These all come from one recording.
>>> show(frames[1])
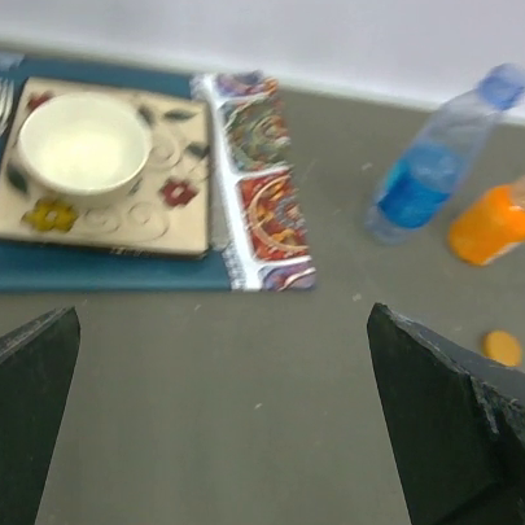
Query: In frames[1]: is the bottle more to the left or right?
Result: right
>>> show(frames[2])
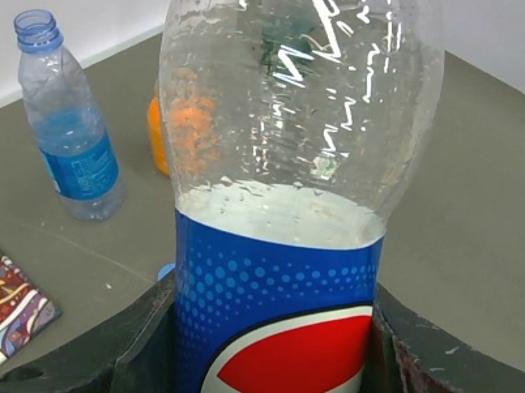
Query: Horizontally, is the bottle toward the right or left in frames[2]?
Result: left
